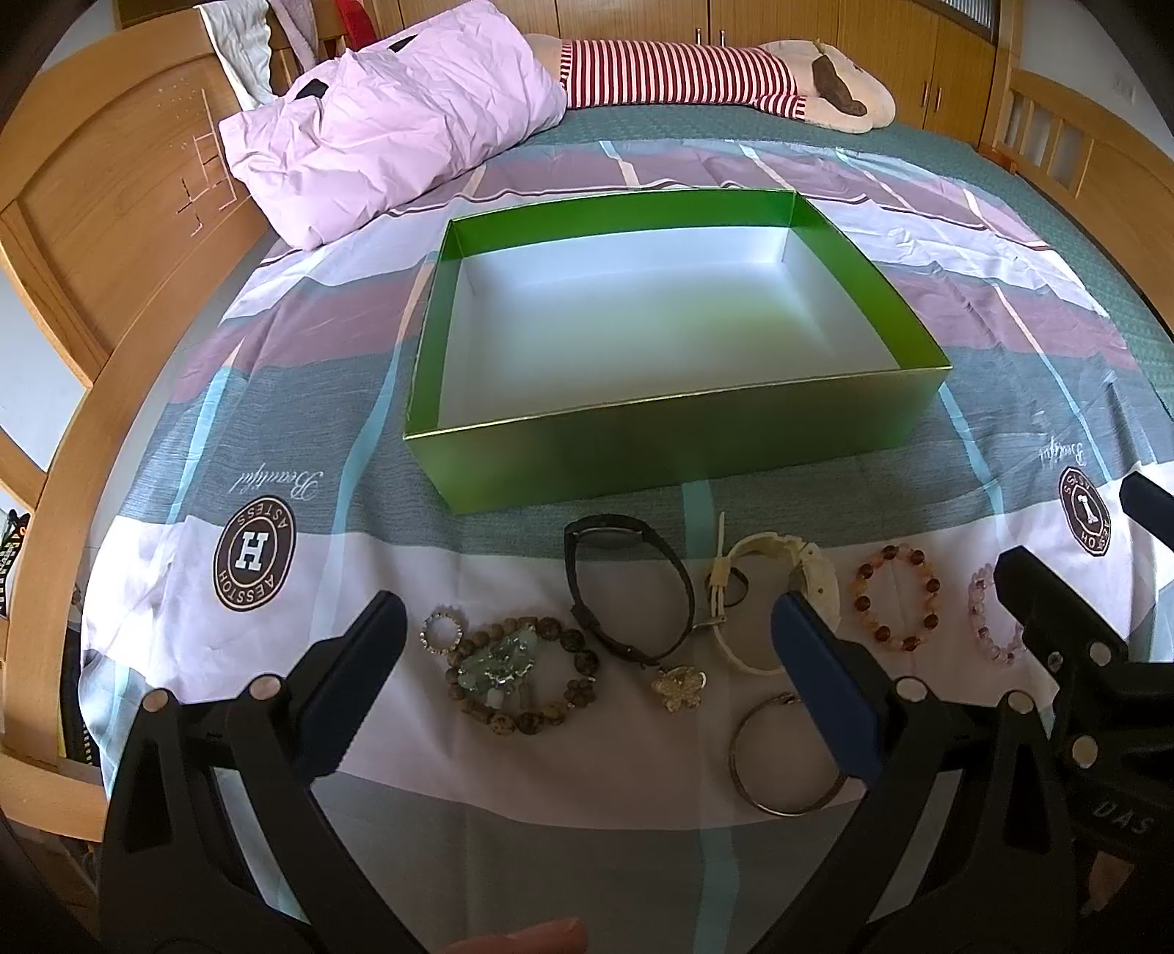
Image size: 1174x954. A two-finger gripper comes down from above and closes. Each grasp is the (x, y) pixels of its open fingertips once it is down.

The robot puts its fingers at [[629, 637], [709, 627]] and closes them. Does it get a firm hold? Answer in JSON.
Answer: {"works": false, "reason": "misses"}

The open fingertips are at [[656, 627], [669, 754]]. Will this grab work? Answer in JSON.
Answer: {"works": true}

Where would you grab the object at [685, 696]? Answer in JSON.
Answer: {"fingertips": [[654, 652], [706, 727]]}

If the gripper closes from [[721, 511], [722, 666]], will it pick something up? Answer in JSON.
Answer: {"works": false, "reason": "slips"}

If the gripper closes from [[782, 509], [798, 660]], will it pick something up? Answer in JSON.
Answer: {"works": true}

